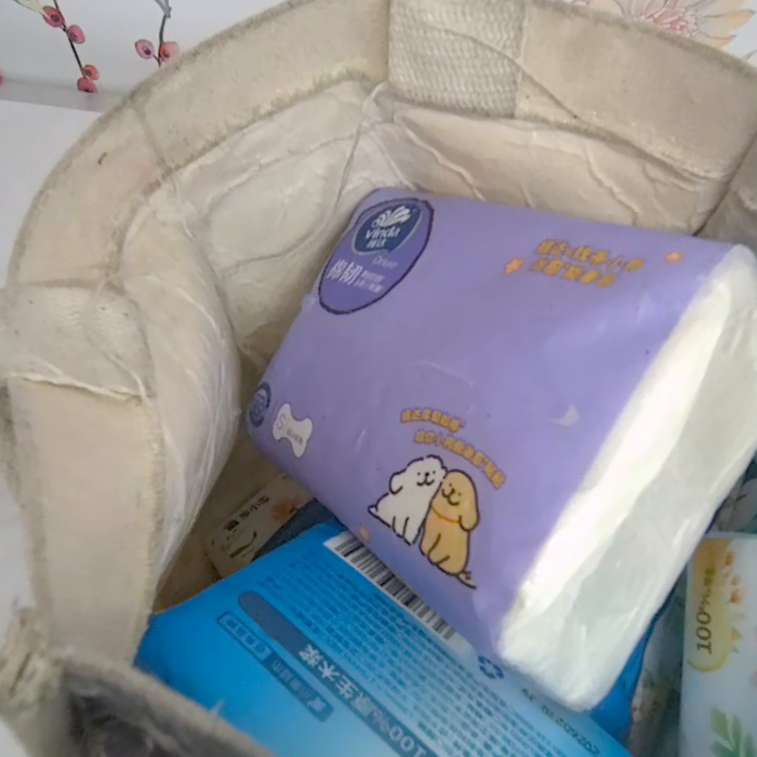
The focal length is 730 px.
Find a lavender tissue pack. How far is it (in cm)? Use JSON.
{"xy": [531, 381], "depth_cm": 17.7}
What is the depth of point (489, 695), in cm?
17.6
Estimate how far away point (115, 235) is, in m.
0.19
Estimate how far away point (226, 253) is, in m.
0.23
